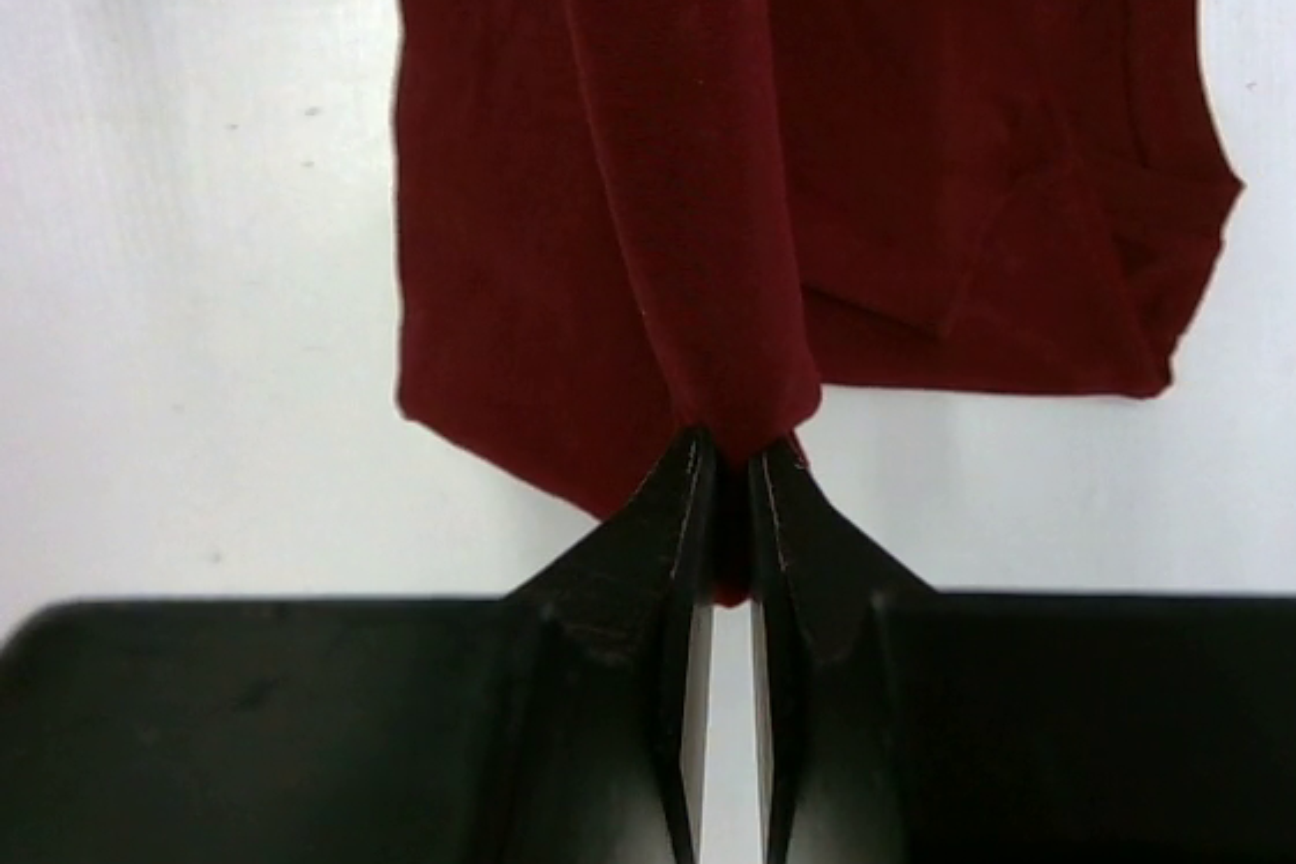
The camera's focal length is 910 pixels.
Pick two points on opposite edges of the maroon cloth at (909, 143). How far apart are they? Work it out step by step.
Actual span ≈ 26.5 cm
Edge pixels: (398, 143), (1216, 143)
Apparent span = 1216 - 398 = 818 px
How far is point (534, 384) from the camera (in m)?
0.280
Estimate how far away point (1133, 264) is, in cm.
29.8
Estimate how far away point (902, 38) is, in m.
0.286
